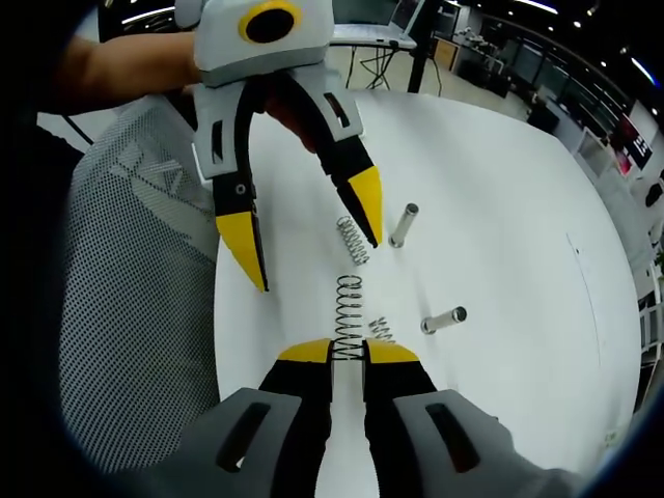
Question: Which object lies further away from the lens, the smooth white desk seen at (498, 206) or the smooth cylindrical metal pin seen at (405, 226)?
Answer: The smooth white desk

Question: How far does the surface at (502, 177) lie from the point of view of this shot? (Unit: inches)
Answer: Roughly 11.9in

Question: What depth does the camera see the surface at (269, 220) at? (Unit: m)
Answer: Roughly 0.235m

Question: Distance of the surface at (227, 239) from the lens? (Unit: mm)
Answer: Roughly 107mm

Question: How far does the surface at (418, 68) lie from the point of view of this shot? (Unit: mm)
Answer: Roughly 444mm

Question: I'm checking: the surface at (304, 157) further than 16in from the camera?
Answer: Nope

